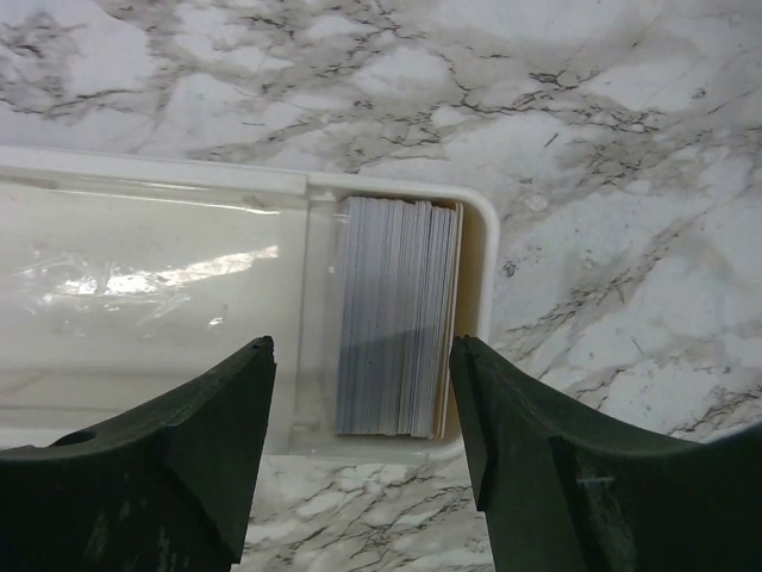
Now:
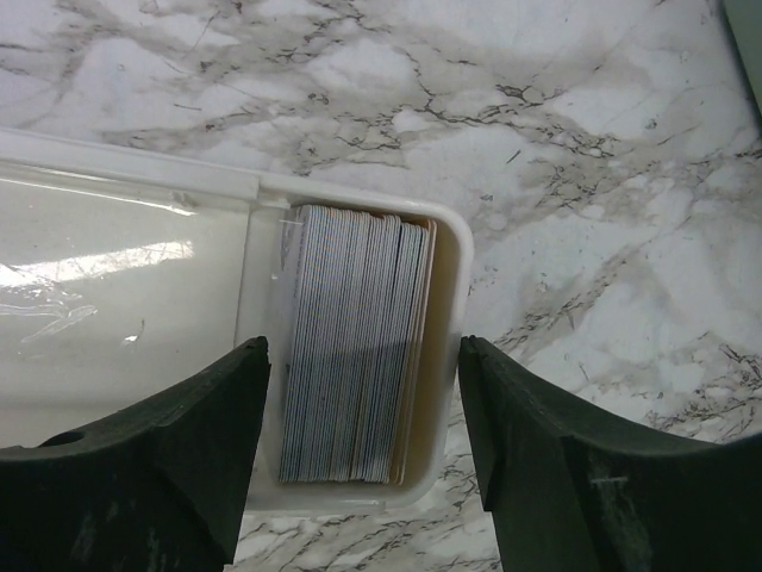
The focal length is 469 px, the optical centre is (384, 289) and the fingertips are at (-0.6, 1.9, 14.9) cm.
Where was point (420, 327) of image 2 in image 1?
[452, 307]
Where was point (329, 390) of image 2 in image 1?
[374, 363]
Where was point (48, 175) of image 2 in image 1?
[148, 188]
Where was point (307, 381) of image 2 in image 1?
[355, 356]
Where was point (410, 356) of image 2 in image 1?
[444, 333]
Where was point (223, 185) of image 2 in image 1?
[282, 186]
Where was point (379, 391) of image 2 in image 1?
[418, 364]
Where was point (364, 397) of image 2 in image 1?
[406, 369]
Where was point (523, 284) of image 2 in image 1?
[568, 261]
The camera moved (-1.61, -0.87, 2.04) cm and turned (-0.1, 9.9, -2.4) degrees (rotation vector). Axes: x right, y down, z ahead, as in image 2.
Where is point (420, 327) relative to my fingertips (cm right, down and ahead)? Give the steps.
In image 1: (452, 307)
Lens distortion: small
Corrected for the turn = (452, 307) rotated by (0.1, -9.9, 2.4) degrees = (370, 307)
Parallax in x = 370 − 420 = -50 px
Pixels from centre = 370 − 384 = -14 px
Depth = (focal length × move right − pixels from centre × move ahead) / parallax = (469 × (-1.61) − (-14) × 2.04) / (-50) = (-755.09 − (-28.56)) / (-50) = -726.53 / (-50) = 14.5 cm
Right of the camera = (x − centre x) × depth / focal length = (420 − 384) × 14.5 / 469 = 1.1 cm
Down from the camera = (y − centre y) × depth / focal length = (327 − 289) × 14.5 / 469 = 1.2 cm
Offset = (right, down, depth) − fingertips = (1.1, 1.2, 14.5) − (-0.6, 1.9, 14.9) = (1.7, -0.7, -0.4) cm
Would closing now pinch that exact spot? yes
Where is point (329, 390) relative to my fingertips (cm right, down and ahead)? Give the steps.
In image 1: (374, 363)
Lens distortion: small
Corrected for the turn = (374, 363) rotated by (0.1, -9.9, 2.4) degrees = (289, 361)
Parallax in x = 289 − 329 = -40 px
Pixels from centre = 289 − 384 = -95 px
Depth = (focal length × move right − pixels from centre × move ahead) / parallax = (469 × (-1.61) − (-95) × 2.04) / (-40) = (-755.09 − (-193.8)) / (-40) = -561.29 / (-40) = 14.0 cm
Right of the camera = (x − centre x) × depth / focal length = (329 − 384) × 14.0 / 469 = -1.6 cm
Down from the camera = (y − centre y) × depth / focal length = (390 − 289) × 14.0 / 469 = 3.0 cm
Offset = (right, down, depth) − fingertips = (-1.6, 3.0, 14.0) − (-0.6, 1.9, 14.9) = (-1.0, 1.1, -0.9) cm
Would closing now pinch that exact spot? yes
